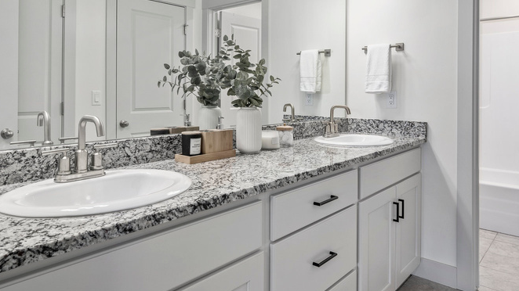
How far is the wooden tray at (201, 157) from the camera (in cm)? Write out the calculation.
Endpoints: (174, 160), (235, 154)
Physical size ≈ 24.5 cm
Size in the image = √((235 - 174)² + (160 - 154)²) = 61 px
Focal length ≈ 380 px
Distance from the camera = focal length × physical size / size in the image = 380 × 24.5 / 61 = 152.6 cm
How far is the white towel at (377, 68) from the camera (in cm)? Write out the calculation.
Endpoints: (379, 43), (377, 93)
Physical size ≈ 32.4 cm
Size in the image = √((379 - 377)² + (93 - 43)²) = 50 px
Distance from the camera = focal length × physical size / size in the image = 380 × 32.4 / 50 = 246.2 cm
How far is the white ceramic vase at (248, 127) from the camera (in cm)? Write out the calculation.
Endpoints: (248, 107), (248, 153)
Physical size ≈ 21.2 cm
Size in the image = 153 - 107 = 46 px
Distance from the camera = focal length × physical size / size in the image = 380 × 21.2 / 46 = 175.1 cm
